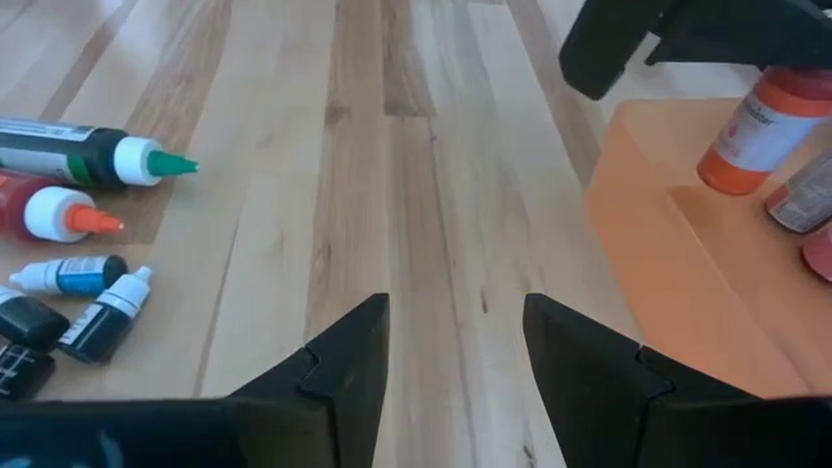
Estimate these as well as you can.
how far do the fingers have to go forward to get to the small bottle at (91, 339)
roughly 2.4 inches
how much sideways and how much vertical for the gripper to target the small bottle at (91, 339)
left by 6.0 inches, down by 2.0 inches
